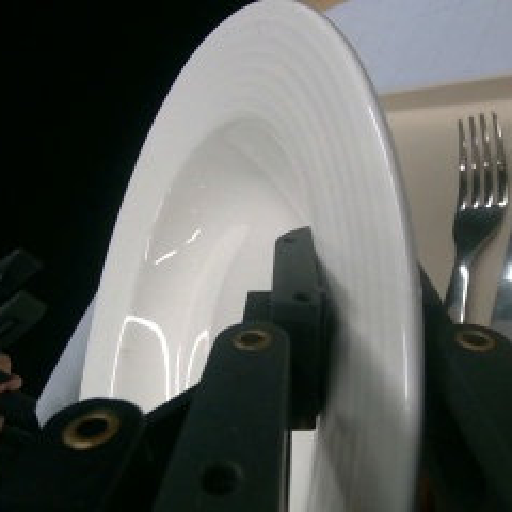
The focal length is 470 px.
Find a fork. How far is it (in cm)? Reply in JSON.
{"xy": [481, 165], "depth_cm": 22.1}
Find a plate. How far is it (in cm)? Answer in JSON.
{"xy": [267, 161], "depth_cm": 15.0}
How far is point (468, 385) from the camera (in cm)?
6.2
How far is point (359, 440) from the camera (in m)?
0.072
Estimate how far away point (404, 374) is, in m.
0.067
